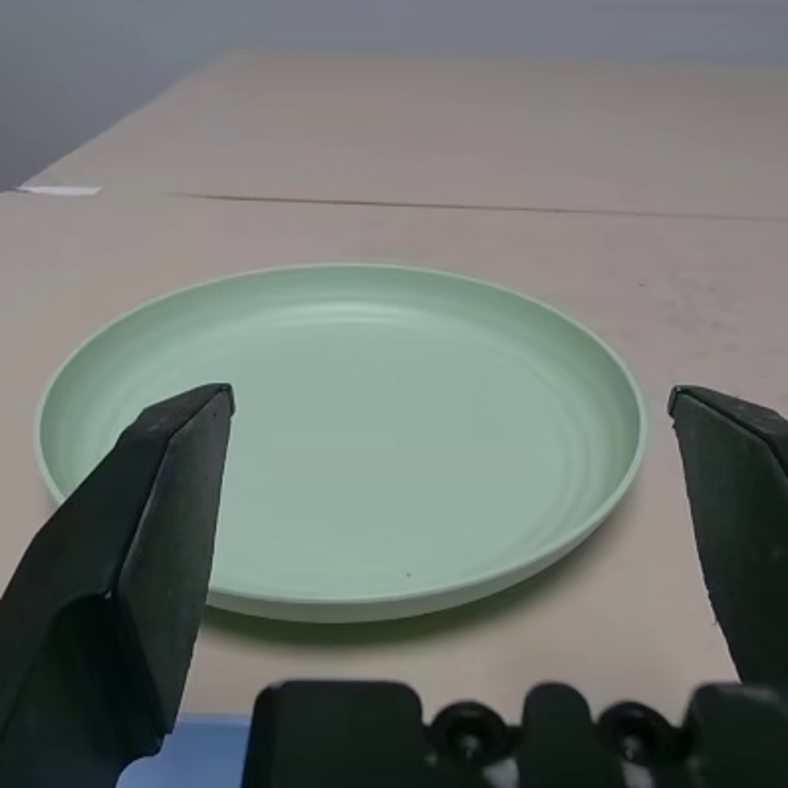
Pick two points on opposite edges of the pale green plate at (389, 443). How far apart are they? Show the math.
True span ≈ 17.7 cm
Edges: (36, 443), (644, 443)
Span in pixels = 644 - 36 = 608 px
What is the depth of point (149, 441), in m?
0.10
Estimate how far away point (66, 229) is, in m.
0.45
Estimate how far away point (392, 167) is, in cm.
56.4
